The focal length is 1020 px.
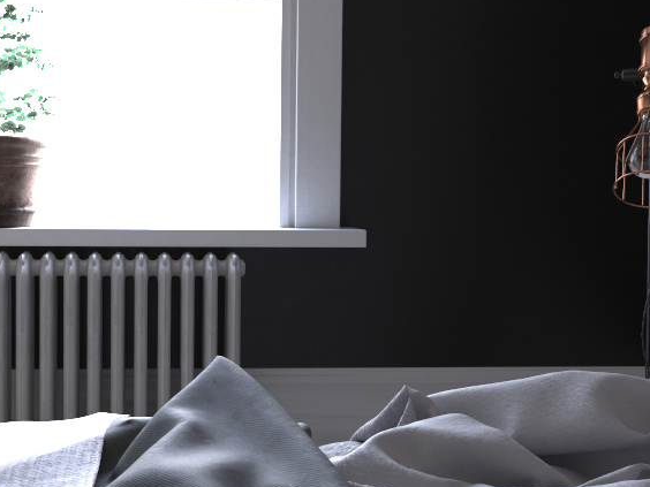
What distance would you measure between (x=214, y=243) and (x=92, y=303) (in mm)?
512

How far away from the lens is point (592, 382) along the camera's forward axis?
59.0 inches

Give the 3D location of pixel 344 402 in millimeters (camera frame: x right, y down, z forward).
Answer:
(75, 655, 4258)

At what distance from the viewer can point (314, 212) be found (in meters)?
4.07

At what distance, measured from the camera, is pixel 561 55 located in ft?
14.3

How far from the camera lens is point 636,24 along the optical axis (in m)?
4.39

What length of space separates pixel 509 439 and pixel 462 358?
2971mm

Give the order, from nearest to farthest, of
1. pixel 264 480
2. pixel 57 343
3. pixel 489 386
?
pixel 264 480 → pixel 489 386 → pixel 57 343

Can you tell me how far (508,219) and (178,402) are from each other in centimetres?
311

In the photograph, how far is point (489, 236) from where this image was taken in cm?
434

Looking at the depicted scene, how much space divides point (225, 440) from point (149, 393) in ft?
9.48

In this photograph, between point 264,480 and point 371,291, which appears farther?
point 371,291

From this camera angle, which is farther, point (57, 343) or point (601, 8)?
point (601, 8)

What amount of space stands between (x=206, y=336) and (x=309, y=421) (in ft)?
2.26

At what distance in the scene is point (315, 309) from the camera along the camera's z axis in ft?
13.9

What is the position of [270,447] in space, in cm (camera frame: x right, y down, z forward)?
(-7, 26, 129)

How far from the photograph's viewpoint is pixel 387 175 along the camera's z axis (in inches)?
168

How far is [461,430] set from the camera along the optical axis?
1.43 m

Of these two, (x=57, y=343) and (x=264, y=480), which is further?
(x=57, y=343)

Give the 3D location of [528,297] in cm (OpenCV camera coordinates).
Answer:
(85, 23, 439)

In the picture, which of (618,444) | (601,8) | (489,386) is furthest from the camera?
(601,8)

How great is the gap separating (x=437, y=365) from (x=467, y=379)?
13 cm

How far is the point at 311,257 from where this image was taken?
422 centimetres
